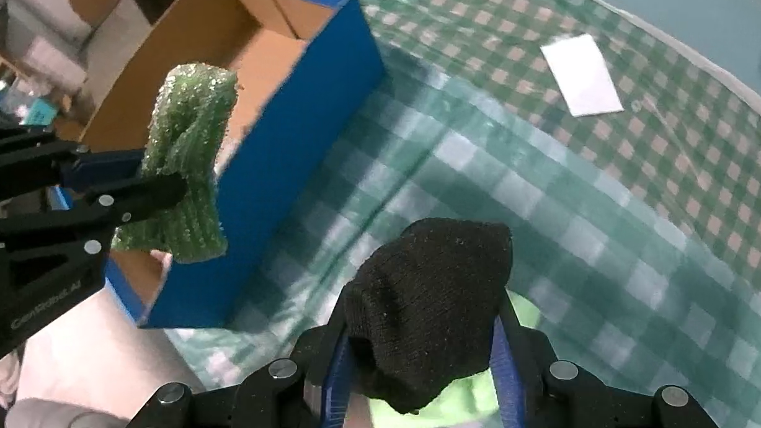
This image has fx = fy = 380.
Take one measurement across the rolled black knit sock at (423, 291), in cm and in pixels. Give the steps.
Real size ≈ 4.9 cm
Edge pixels: (392, 239), (474, 374)
Size in pixels = √((474 − 392)² + (374 − 239)²) = 158 px
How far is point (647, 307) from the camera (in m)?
0.274
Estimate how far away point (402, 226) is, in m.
0.322
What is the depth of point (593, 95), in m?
0.670
